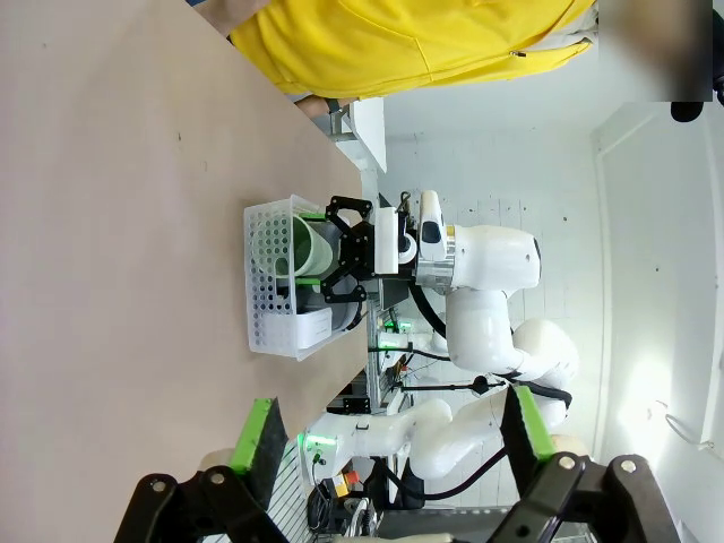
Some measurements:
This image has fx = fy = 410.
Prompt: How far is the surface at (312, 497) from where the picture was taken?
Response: roughly 3.6 ft

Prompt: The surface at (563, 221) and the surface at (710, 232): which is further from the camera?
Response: the surface at (563, 221)

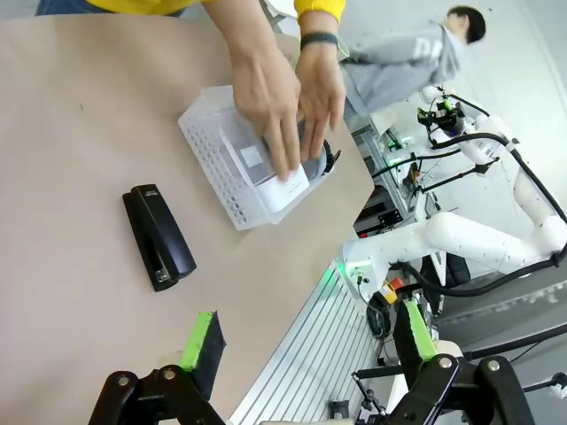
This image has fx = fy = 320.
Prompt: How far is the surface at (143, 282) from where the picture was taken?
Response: roughly 1.1 ft

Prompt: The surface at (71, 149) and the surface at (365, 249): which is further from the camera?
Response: the surface at (365, 249)

